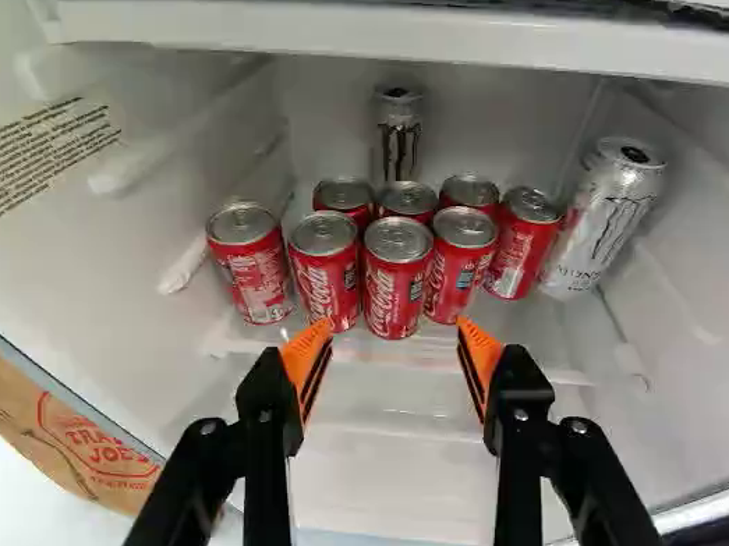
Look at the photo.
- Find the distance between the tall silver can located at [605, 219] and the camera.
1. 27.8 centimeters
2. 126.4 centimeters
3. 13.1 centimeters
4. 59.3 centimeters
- 1. 27.8 centimeters
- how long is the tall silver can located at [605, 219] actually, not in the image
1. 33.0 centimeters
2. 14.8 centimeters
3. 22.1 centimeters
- 2. 14.8 centimeters
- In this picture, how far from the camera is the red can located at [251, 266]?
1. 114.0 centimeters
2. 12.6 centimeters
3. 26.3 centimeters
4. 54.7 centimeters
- 3. 26.3 centimeters
